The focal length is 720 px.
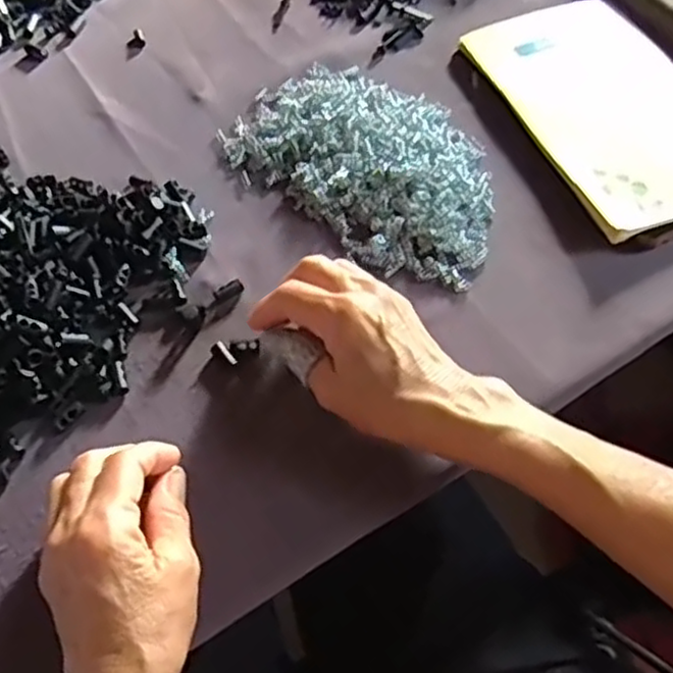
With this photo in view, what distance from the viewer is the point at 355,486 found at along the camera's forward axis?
1.291ft

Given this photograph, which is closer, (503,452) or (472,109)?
(503,452)

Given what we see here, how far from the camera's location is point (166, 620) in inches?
12.29

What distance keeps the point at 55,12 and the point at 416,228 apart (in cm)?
36.3

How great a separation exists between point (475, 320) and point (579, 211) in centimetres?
10.9

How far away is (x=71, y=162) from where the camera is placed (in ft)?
1.617

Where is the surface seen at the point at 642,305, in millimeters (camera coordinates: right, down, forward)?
(185, -19, 444)

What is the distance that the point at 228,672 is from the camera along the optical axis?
1.500 ft

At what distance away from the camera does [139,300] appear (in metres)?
0.436

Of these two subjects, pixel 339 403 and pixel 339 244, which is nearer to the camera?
pixel 339 403

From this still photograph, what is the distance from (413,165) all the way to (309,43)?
172 millimetres

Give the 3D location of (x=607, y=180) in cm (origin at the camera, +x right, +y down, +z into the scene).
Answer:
(17.7, -10.3, 47.8)

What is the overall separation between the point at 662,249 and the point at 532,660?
259 millimetres

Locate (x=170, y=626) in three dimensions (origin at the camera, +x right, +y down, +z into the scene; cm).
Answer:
(-7.2, 12.5, 31.3)

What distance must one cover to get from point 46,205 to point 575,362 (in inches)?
13.53

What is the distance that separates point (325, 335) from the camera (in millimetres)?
358

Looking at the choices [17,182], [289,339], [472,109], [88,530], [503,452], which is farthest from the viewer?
[472,109]

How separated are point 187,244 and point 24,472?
0.166 m

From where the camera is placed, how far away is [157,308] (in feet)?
1.423

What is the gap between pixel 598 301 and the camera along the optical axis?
448 millimetres

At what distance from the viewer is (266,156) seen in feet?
1.612

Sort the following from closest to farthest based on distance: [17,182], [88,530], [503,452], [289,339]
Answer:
[88,530]
[503,452]
[289,339]
[17,182]
